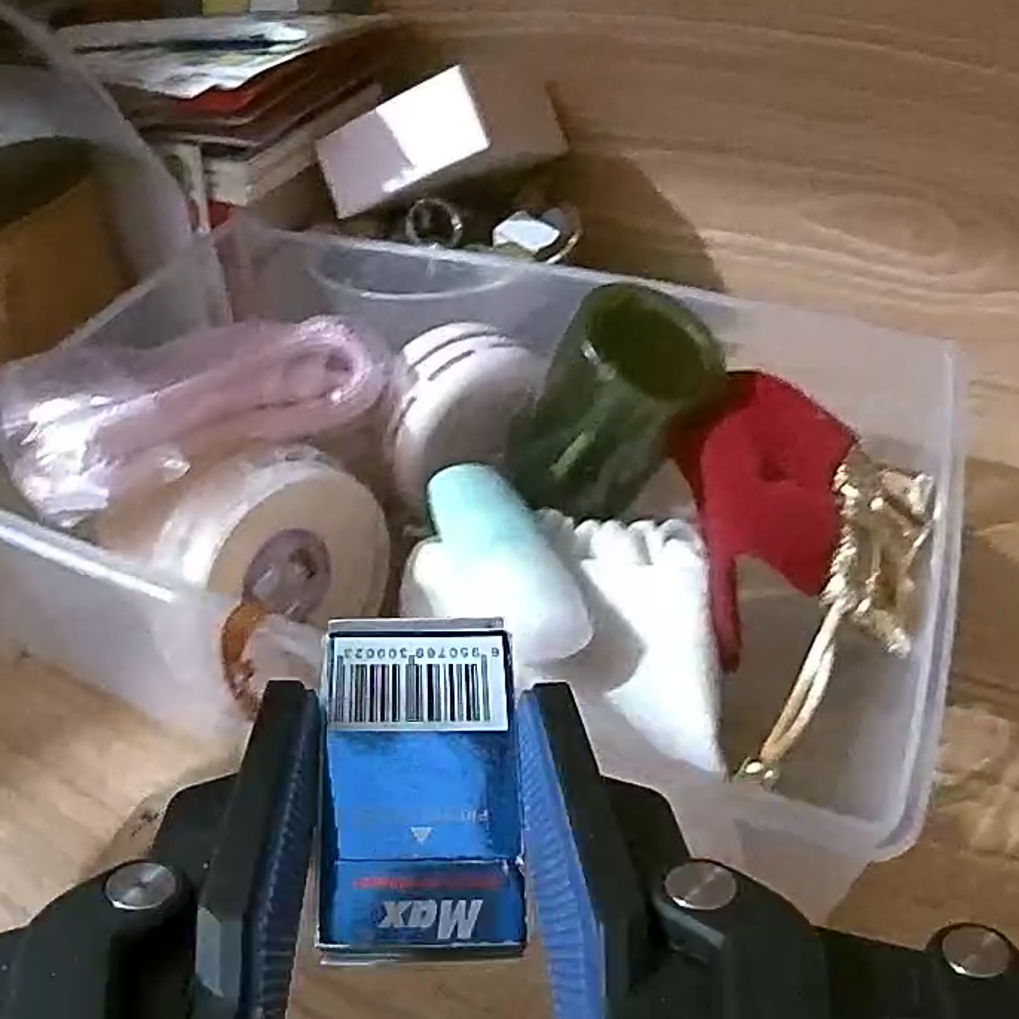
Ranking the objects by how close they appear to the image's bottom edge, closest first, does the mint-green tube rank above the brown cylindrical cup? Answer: yes
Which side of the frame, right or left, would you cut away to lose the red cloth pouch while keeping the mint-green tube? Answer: right
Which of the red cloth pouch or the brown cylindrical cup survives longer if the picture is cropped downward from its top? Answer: the red cloth pouch
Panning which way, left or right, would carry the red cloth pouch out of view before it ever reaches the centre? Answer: left
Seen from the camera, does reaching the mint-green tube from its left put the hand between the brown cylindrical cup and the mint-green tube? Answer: yes
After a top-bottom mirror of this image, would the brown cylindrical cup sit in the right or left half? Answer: left
